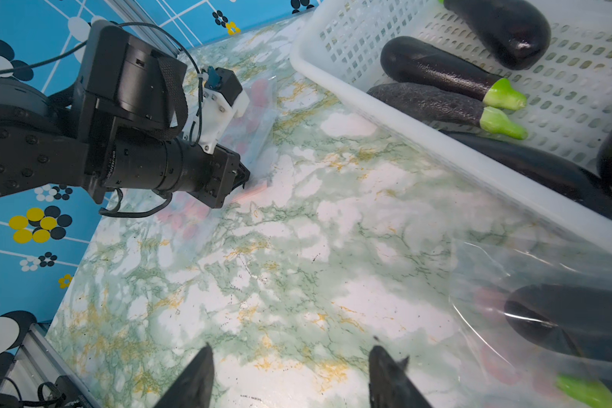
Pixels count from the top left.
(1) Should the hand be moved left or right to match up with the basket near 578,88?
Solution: Right.
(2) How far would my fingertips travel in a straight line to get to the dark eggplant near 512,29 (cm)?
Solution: Roughly 34.6 cm.
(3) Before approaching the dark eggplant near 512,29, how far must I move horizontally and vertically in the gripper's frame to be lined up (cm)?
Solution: 21.8 cm to the right, 12.9 cm up.
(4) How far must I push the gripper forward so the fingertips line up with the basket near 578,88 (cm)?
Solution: Roughly 20.5 cm.
